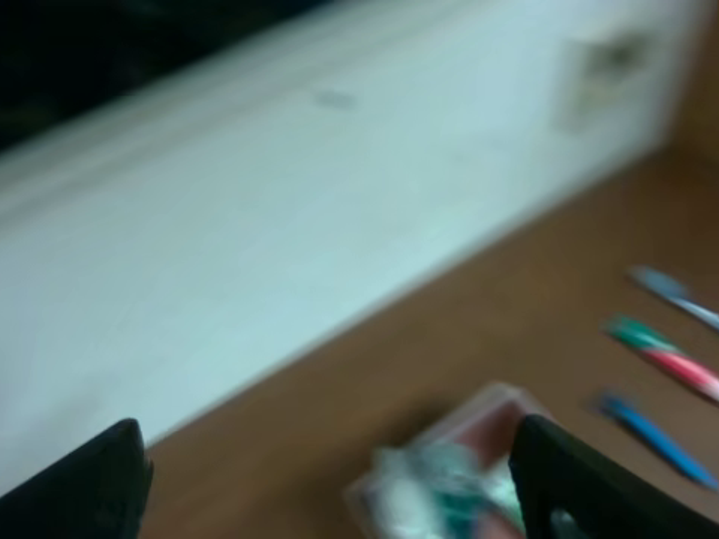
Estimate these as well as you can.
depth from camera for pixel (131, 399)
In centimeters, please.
Approx. 55.4 cm
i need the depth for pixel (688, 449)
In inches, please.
Approx. 20.7 in
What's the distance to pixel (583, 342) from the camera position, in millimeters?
Approx. 631 mm
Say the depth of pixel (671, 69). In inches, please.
Approx. 28.4 in
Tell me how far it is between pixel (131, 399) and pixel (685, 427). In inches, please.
Approx. 24.5 in
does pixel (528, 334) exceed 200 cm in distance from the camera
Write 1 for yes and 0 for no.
0
